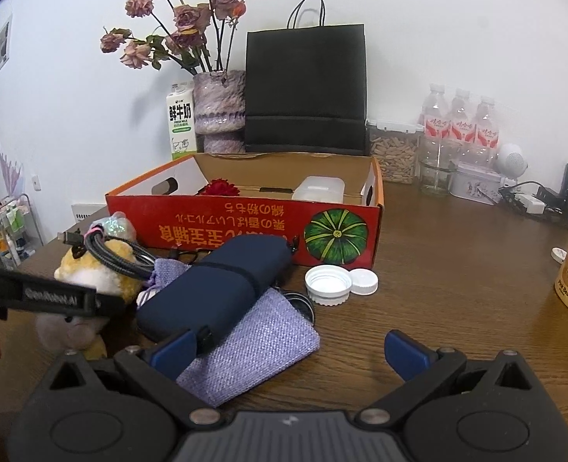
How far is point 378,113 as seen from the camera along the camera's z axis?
0.620 m

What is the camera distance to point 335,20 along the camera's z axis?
0.549m

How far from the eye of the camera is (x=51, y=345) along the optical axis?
0.141 m

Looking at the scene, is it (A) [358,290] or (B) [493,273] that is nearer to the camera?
(A) [358,290]

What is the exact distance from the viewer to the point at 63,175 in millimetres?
1070

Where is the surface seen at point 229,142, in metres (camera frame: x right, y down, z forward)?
(-0.128, -0.211, 0.661)

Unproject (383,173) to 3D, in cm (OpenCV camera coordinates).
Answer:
(20.5, -12.4, 57.3)

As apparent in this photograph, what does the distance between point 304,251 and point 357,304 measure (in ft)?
0.250

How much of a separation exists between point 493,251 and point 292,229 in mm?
280

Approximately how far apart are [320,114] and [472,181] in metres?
0.337

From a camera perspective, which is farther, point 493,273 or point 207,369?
point 493,273

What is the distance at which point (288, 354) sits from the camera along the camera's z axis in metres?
0.176

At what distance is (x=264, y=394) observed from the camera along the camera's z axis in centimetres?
16.3

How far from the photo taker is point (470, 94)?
1.649ft

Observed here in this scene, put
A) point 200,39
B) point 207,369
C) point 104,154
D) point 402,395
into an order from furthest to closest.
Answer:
point 104,154
point 200,39
point 207,369
point 402,395

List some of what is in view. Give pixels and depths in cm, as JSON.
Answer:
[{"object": "vase", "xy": [219, 106], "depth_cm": 60.3}, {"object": "navy zip case", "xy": [221, 290], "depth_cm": 19.5}, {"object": "red flower", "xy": [221, 187], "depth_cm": 45.3}, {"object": "black paper bag", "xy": [306, 95], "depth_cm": 55.1}, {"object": "purple cloth pouch", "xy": [252, 352], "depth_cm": 17.6}, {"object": "white container", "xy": [318, 188], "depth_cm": 38.1}]

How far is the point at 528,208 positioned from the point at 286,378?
1.975 ft

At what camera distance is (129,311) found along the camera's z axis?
0.775ft
